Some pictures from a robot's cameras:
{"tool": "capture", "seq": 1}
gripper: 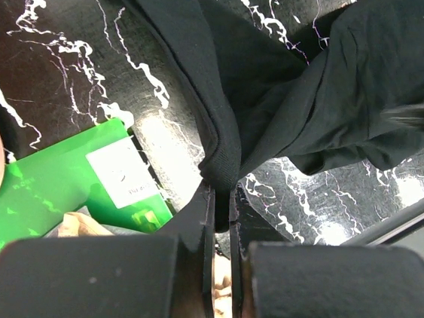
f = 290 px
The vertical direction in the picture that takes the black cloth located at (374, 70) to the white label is down.
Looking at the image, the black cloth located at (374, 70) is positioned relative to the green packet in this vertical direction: up.
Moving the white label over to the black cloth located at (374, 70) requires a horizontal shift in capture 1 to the right.
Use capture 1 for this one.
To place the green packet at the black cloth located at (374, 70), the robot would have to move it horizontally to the right in the image.
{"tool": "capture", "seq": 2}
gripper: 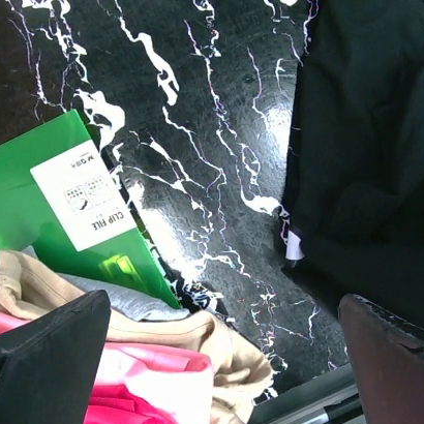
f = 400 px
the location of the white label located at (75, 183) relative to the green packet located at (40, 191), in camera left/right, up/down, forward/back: 1.1 in right, 0.2 in up and 0.1 in back
